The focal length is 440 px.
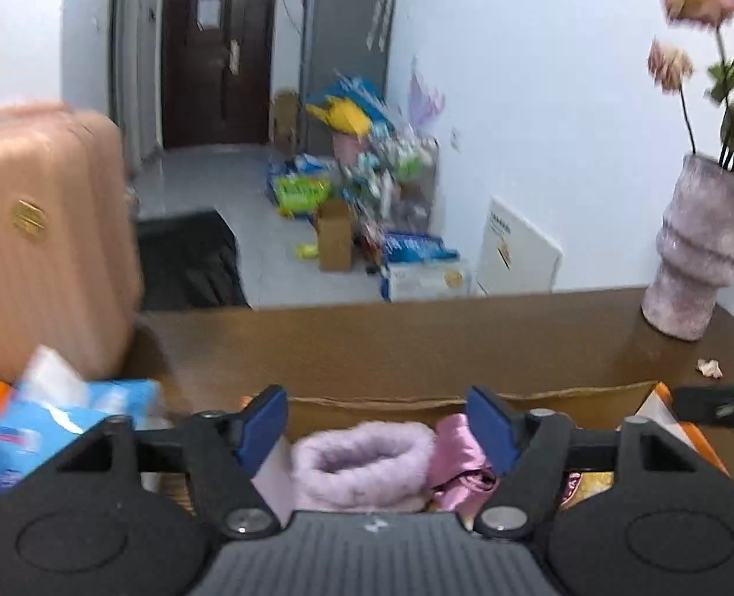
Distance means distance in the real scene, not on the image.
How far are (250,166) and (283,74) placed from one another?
3.660 ft

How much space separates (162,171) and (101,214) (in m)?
3.763

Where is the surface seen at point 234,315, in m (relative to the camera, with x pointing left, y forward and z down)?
(0.149, 0.477, 0.020)

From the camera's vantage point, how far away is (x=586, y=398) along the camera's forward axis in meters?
0.303

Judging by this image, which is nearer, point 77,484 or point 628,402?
point 77,484

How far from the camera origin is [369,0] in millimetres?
2312

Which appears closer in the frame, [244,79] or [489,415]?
[489,415]

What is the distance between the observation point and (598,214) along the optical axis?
947 millimetres

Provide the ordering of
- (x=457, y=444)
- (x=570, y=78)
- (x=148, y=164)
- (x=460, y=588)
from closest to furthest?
(x=460, y=588) < (x=457, y=444) < (x=570, y=78) < (x=148, y=164)

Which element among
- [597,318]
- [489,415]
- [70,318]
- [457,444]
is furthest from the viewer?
[597,318]

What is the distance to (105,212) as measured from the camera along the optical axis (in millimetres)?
323

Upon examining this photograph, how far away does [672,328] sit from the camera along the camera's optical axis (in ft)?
1.598

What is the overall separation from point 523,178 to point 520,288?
1.129ft

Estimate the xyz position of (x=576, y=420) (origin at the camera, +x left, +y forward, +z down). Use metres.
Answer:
(-0.168, 0.314, 0.100)

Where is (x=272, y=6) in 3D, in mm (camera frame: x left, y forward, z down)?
(958, 3554, -2875)

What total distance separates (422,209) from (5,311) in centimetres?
188.8

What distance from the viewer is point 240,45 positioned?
370.6 cm

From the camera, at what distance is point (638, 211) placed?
0.812 meters

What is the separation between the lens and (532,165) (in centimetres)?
120.6

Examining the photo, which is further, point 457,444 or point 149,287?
point 149,287

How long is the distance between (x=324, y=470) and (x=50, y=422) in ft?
0.626

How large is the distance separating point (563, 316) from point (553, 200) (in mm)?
718

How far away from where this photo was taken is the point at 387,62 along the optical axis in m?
2.557
